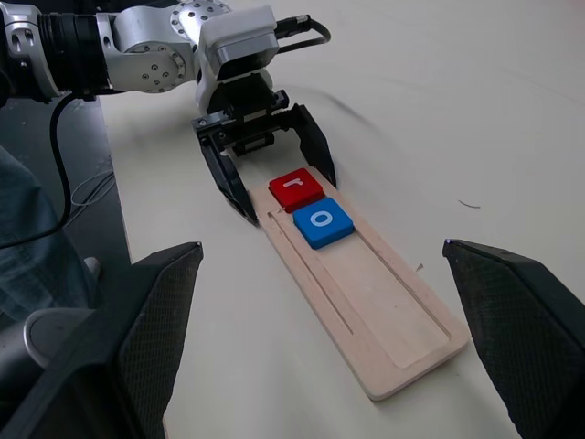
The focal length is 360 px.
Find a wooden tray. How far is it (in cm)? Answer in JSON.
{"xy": [388, 325], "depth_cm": 19.1}
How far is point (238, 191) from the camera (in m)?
0.257
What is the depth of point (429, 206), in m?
0.253
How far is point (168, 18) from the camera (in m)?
0.284
